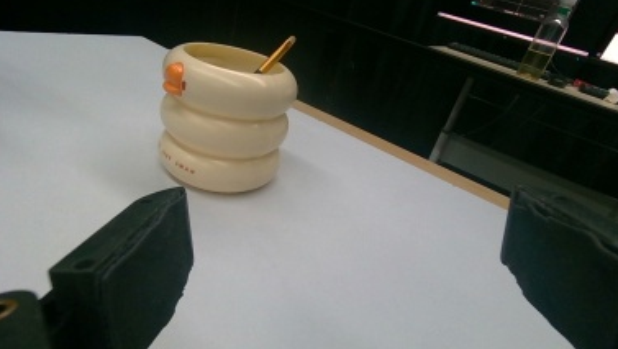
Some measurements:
Is the spot at pixel (453, 335) less than 0.41 metres away from where the picture was taken? (yes/no)
Yes.
How much distance separates the camera from the spot at pixel (133, 331) (m)? Roughly is fine.
0.06
What's the depth of the spot at pixel (318, 35) in this frame (m)? Roughly is fine.
1.56
is the spot at pixel (199, 72) more distant from the lens than the spot at pixel (363, 236)
(yes/no)
No.
